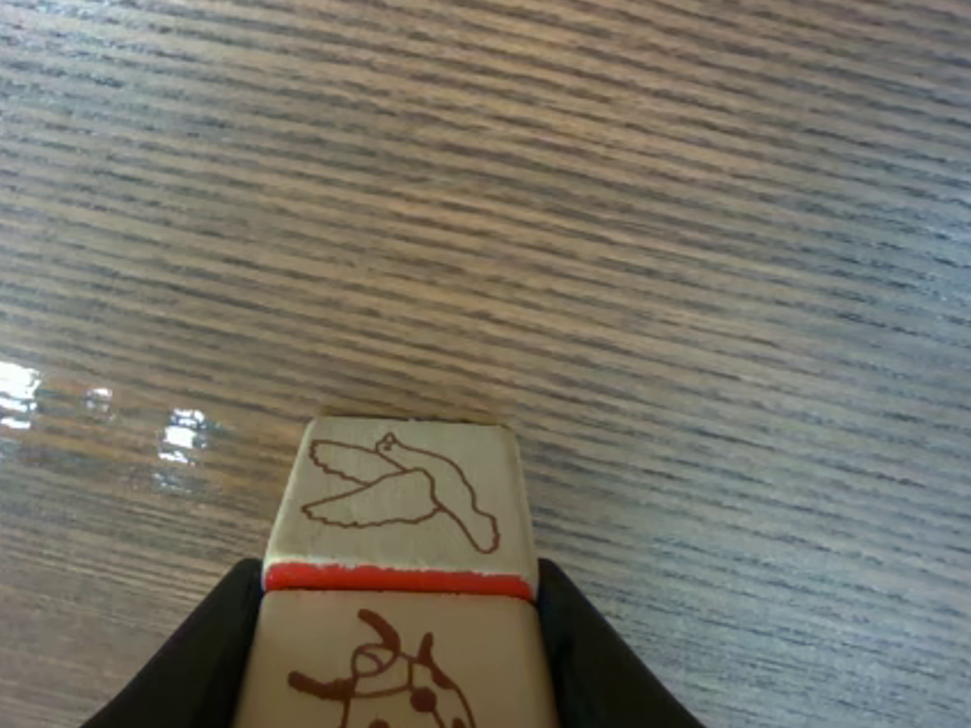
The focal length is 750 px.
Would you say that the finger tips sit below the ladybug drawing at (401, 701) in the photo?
No.
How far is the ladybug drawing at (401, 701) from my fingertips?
I'd put it at 2.8 cm.
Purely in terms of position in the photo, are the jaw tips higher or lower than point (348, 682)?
The jaw tips are higher in the photo.
